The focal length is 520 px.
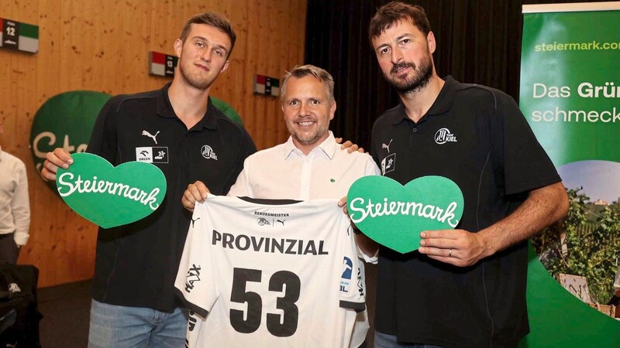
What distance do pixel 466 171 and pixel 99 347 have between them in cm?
153

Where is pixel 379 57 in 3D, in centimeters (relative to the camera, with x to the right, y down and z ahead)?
(26, -44, 198)

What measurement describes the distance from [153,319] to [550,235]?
2.31 m

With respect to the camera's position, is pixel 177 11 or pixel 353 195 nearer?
pixel 353 195

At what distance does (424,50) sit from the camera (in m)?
1.92

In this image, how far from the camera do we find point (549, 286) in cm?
306

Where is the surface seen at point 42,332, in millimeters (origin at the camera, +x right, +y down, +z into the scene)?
(-2106, 1253, 4121)

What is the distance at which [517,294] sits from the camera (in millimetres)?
1764

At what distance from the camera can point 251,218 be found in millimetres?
2021

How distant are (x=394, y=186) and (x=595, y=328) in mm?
2061

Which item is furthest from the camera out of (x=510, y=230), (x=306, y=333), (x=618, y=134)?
(x=618, y=134)

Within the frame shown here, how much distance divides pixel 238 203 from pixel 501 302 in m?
1.00

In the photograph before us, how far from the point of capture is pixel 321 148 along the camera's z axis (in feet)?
7.05

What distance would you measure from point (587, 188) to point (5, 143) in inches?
190

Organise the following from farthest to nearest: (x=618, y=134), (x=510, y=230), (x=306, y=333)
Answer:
(x=618, y=134), (x=306, y=333), (x=510, y=230)

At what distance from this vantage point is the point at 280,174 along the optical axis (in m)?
2.15

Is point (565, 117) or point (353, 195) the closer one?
point (353, 195)

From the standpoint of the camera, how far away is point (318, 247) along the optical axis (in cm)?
197

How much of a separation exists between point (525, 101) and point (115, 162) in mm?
2314

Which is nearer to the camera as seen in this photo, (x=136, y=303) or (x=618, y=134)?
(x=136, y=303)

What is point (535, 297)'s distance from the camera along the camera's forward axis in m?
3.09

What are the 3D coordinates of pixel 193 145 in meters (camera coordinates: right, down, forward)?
(-0.48, -0.12, 2.17)

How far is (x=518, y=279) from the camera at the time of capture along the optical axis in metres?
1.78
